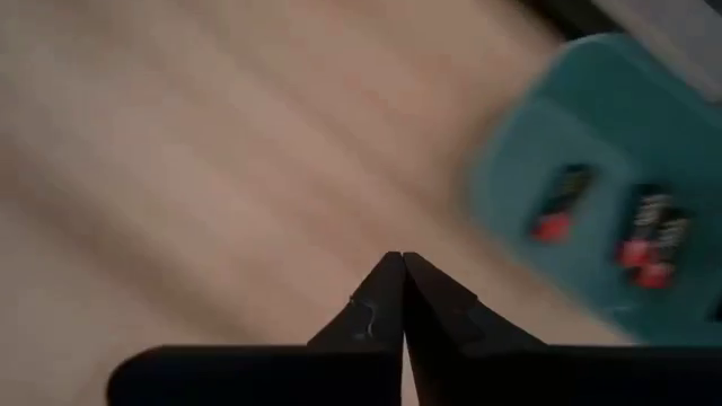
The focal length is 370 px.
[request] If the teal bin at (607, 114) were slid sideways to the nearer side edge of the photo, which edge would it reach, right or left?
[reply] right
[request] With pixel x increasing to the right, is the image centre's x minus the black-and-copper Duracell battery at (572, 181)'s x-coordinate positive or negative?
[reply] negative
